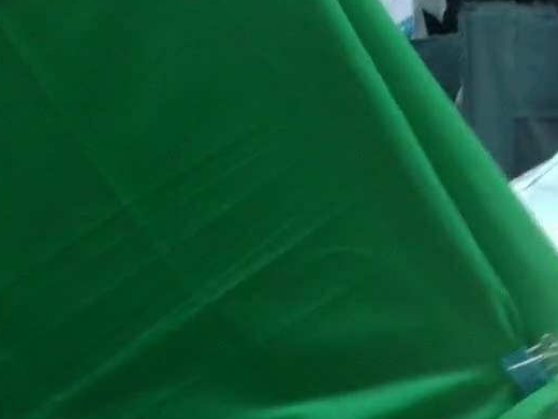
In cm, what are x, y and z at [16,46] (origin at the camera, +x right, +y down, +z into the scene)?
(-18.1, -11.3, 66.7)

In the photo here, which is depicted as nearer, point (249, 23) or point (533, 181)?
point (249, 23)

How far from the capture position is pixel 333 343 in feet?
2.30

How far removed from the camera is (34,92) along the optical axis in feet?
2.21

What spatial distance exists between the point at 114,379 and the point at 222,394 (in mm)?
81

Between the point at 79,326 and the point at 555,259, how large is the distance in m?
0.34

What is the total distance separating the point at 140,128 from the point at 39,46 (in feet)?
0.29

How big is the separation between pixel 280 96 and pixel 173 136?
79 mm

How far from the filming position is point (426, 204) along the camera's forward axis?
0.69 metres

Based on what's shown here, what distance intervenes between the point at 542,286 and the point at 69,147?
34.8cm

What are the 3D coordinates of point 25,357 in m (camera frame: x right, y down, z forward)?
(-0.189, 0.110, 0.705)

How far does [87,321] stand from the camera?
0.70 meters

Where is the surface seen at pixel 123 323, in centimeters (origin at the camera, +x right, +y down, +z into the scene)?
(-11.3, 8.3, 70.2)

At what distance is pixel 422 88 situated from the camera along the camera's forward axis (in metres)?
0.69

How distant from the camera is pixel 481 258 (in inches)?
27.48

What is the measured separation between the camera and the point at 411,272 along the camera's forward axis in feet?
2.28

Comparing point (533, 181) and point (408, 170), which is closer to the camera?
point (408, 170)

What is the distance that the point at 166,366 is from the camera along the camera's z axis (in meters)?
0.71

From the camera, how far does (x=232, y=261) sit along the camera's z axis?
0.69 meters

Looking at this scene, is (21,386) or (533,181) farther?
(533,181)

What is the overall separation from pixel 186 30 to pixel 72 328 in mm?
229
